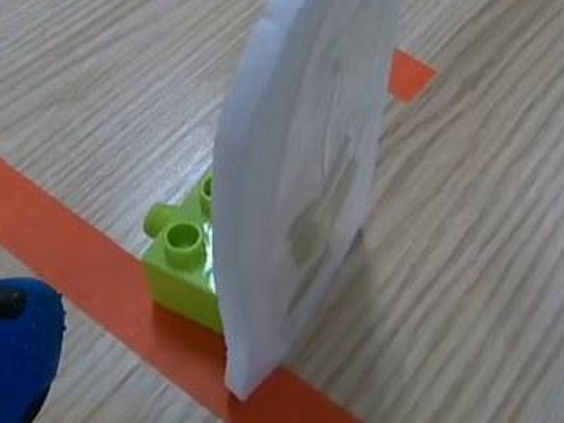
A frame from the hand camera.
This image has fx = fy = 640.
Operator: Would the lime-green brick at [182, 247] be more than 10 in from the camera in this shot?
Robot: no
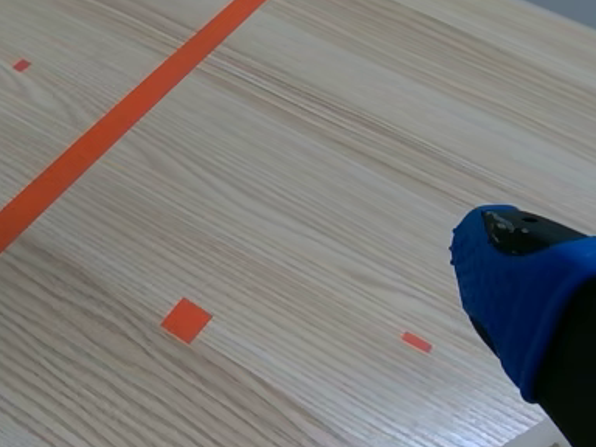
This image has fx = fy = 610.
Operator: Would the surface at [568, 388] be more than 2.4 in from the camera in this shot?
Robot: yes
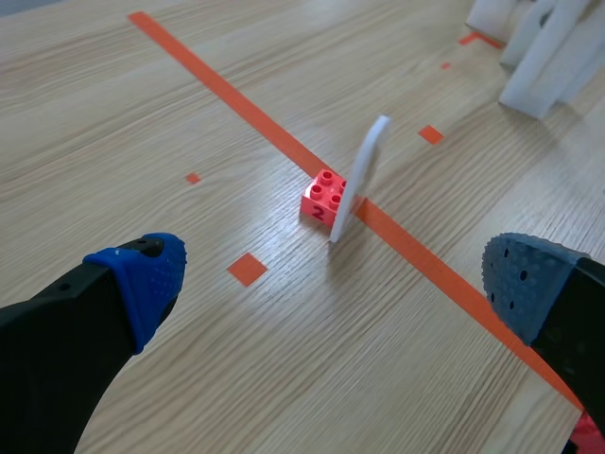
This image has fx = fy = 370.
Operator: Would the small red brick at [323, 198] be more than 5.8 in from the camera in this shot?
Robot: yes
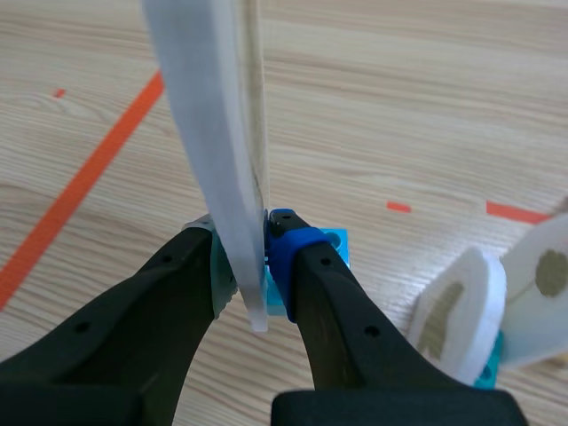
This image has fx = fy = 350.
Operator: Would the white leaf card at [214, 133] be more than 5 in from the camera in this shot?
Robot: no
